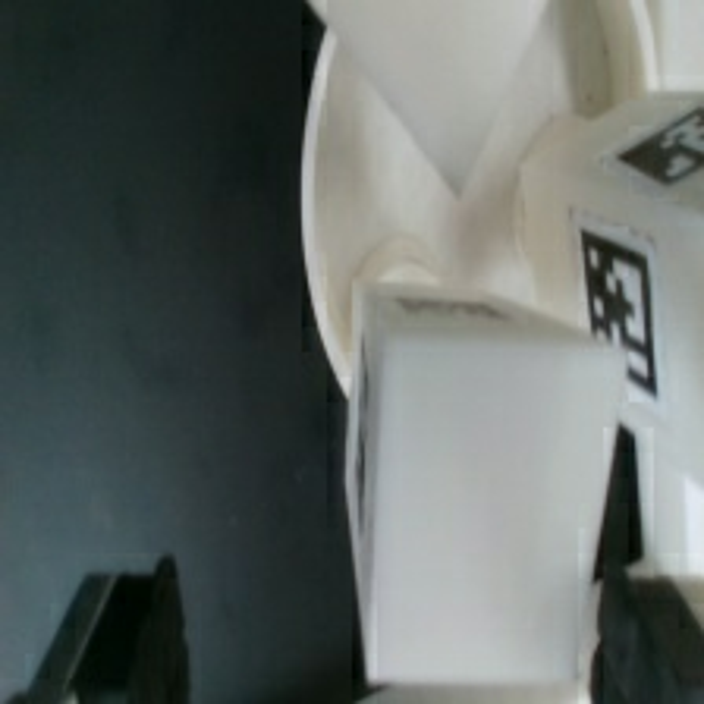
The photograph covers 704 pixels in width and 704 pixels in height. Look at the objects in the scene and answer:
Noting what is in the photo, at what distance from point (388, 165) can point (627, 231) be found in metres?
0.08

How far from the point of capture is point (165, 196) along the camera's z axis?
6.57 inches

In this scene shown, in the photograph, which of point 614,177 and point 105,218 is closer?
point 614,177

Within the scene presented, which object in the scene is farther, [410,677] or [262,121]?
[262,121]

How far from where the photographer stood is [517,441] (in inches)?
2.86

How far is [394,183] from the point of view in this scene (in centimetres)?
16.5

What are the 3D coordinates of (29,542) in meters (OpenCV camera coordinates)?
(-0.126, 0.043, 0.192)

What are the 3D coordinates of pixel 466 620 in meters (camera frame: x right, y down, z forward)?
(0.017, 0.025, 0.079)

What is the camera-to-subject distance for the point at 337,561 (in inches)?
7.93

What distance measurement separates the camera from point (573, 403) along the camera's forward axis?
0.235ft

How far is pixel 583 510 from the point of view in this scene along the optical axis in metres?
0.08

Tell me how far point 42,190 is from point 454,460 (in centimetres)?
15.4

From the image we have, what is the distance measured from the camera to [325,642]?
210mm

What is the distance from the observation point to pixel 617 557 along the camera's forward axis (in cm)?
20.7

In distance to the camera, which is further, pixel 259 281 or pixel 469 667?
pixel 259 281

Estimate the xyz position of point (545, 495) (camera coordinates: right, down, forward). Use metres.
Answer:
(0.028, 0.013, 0.075)

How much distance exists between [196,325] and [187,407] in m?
0.02

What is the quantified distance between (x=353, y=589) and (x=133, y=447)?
91 millimetres

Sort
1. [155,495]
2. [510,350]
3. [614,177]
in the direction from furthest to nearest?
1. [155,495]
2. [614,177]
3. [510,350]

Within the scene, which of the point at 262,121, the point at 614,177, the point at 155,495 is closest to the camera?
the point at 614,177

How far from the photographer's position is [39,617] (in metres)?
0.20

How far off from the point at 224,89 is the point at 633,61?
0.12 meters

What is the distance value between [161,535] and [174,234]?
69 mm
